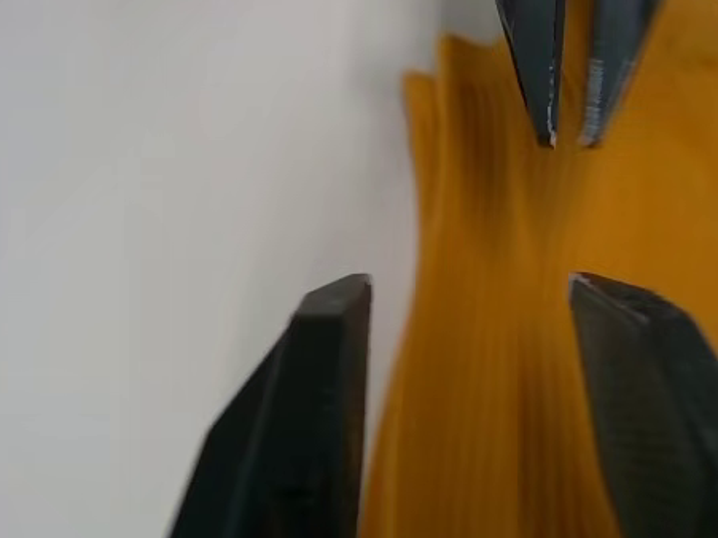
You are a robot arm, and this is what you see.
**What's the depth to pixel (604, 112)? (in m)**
0.106 metres.

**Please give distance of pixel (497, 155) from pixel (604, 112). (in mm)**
49 millimetres.

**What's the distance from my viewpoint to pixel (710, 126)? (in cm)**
15.2 centimetres.

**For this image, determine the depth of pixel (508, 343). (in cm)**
12.8 centimetres.

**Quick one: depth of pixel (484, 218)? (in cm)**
14.6 centimetres.

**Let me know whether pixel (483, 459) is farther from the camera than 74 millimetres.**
Yep.

